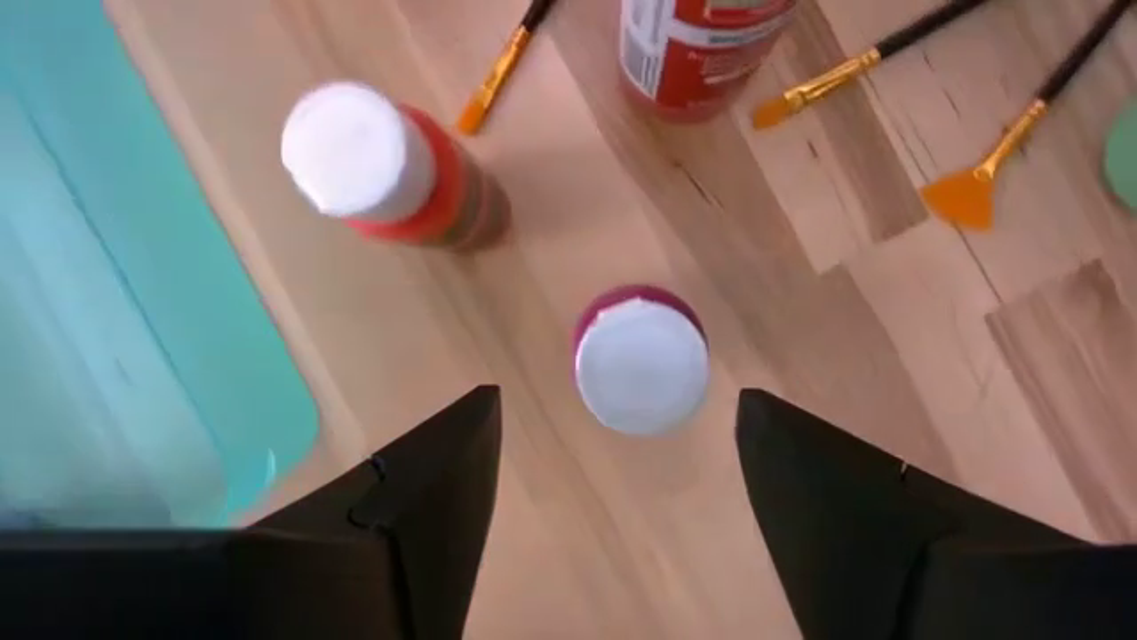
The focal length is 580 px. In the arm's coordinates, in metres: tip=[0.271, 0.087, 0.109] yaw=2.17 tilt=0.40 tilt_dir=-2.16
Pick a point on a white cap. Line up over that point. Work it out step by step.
White cap: pixel (642, 361)
Spot straight below the gripper: (627, 421)
Gap right in the image ≈ 0.003 m
Gap up in the image ≈ 0.013 m
Image right, in the arm's axes = (cos(yaw), sin(yaw)) = (cos(2.17), sin(2.17)) = (-0.564, 0.826)
Image up, in the arm's axes = (-sin(yaw), cos(yaw)) = (-0.826, -0.564)
Move = gap right * image right + gap up * image up = 0.003 * (-0.564, 0.826) + 0.013 * (-0.826, -0.564) = (-0.012, -0.005) m
Goal = tip + move = (0.271, 0.087) + (-0.012, -0.005) = (0.259, 0.082) m
Length of the move = sqrt((-0.012)^2 + (-0.005)^2) = 0.013 m
Lined up before the move (within 0.02 m)? 0.013 < 0.02, so yes
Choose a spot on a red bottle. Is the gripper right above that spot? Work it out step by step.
Red bottle: pixel (384, 164)
Spot straight below the gripper: (627, 421)
Gap right in the image ≈ -0.049 m
Gap up in the image ≈ 0.052 m
Image right, in the arm's axes = (cos(yaw), sin(yaw)) = (cos(2.17), sin(2.17)) = (-0.564, 0.826)
Image up, in the arm's axes = (-sin(yaw), cos(yaw)) = (-0.826, -0.564)
Move = gap right * image right + gap up * image up = -0.049 * (-0.564, 0.826) + 0.052 * (-0.826, -0.564) = (-0.015, -0.070) m
Goal = tip + move = (0.271, 0.087) + (-0.015, -0.070) = (0.256, 0.017) m
Length of the move = sqrt((-0.015)^2 + (-0.070)^2) = 0.072 m
Lined up (within 0.02 m)? 0.072 >= 0.02, so no
